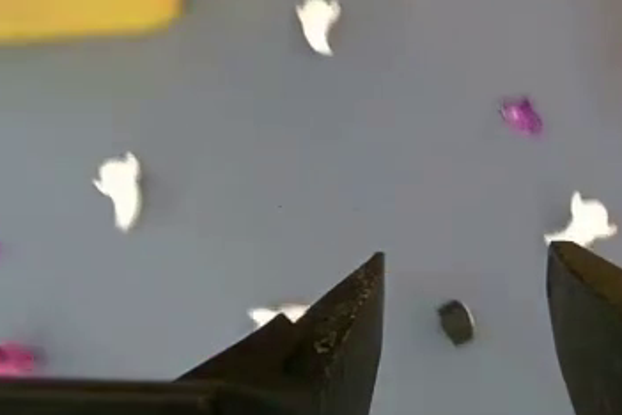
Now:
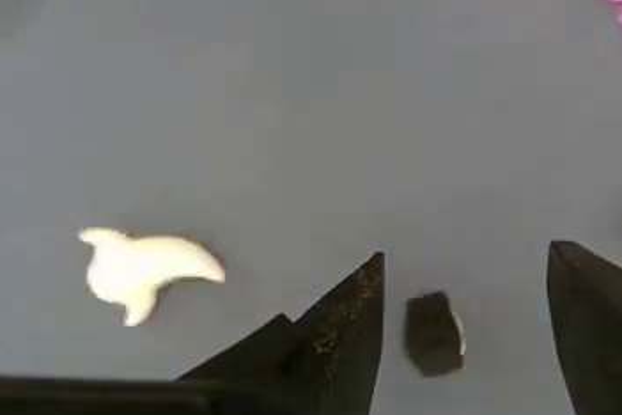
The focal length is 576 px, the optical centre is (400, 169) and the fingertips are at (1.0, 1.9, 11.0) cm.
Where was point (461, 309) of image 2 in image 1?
[470, 308]
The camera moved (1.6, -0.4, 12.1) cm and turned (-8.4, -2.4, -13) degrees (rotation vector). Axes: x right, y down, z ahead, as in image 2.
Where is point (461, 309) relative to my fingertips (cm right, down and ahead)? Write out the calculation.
Same point in image 1: (470, 308)
Lens distortion: small
Without the rotation = (470, 308) rotated by (8.4, 2.4, 13) degrees = (469, 237)
Parallax in y = 237 - 309 = -72 px
Pixels from centre = 237 - 169 = 68 px
Depth = (focal length * move down - pixels from centre * move ahead) / parallax = (576 * (-0.4) - 68 * 12.1) / (-72) = (-230.4 - 822.8) / (-72) = -1053.2 / (-72) = 14.6 cm
Right of the camera = (x - centre x) * depth / focal length = (461 - 400) * 14.6 / 576 = 1.5 cm
Down from the camera = (y - centre y) * depth / focal length = (309 - 169) * 14.6 / 576 = 3.5 cm
Offset = (right, down, depth) - fingertips = (1.5, 3.5, 14.6) - (1.0, 1.9, 11.0) = (0.5, 1.6, 3.6) cm
If I closed now, would that point be between the fingertips? no
